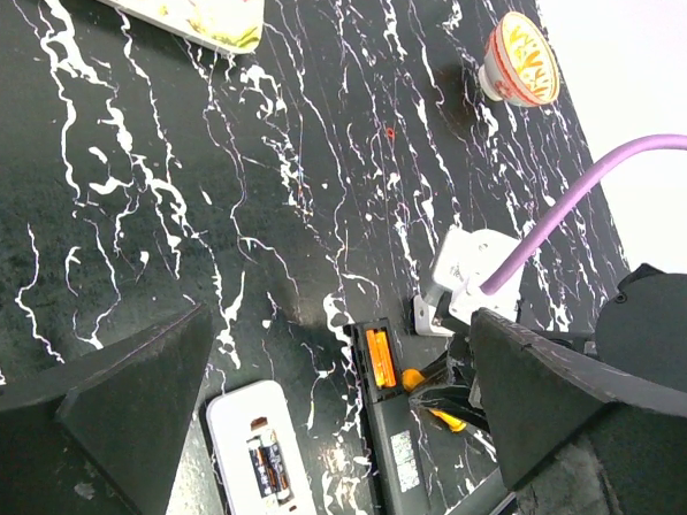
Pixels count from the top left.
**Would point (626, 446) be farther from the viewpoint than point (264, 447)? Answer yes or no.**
No.

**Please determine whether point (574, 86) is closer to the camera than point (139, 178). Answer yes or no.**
No.

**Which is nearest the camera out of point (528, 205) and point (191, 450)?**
The closer one is point (191, 450).

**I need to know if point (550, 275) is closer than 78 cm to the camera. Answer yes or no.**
Yes.

